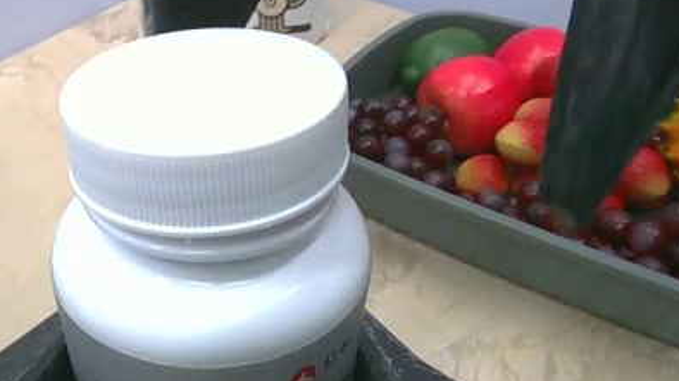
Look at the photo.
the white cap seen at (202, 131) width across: 3.5 cm.
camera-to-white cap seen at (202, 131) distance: 7.9 cm.
